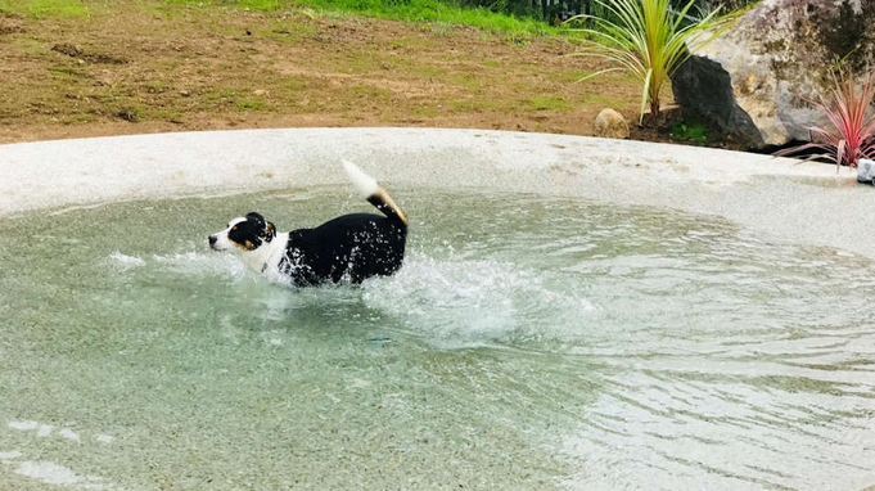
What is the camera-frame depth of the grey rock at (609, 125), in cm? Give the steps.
Edge pixels: (592, 123), (629, 123)
True span parallel to the image plane ~ 30.2 cm
Apparent span = 629 - 592 = 37 px
Focal length ~ 990 px
Depth = focal length * true span / apparent span = 990 * 30.2 / 37 = 808.1 cm
